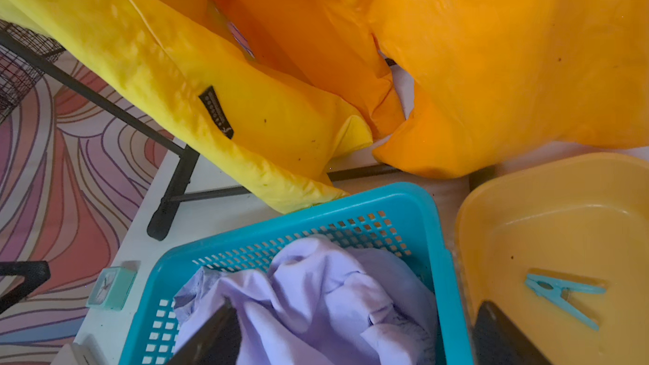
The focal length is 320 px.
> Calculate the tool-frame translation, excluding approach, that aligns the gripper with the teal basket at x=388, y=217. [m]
right 0.026, down 0.110
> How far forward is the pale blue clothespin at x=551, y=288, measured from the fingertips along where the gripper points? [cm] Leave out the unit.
13.3
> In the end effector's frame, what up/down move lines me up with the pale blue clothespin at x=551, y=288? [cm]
down 14.5
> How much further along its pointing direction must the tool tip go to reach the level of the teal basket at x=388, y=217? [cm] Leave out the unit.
17.8
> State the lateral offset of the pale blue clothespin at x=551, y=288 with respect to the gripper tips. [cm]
right 16.8
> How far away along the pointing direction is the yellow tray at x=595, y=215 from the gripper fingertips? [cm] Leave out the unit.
17.1
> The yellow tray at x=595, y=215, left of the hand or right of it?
right
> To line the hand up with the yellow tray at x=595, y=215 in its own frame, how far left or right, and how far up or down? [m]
right 0.217, down 0.101
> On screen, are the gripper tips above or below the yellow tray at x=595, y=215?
below
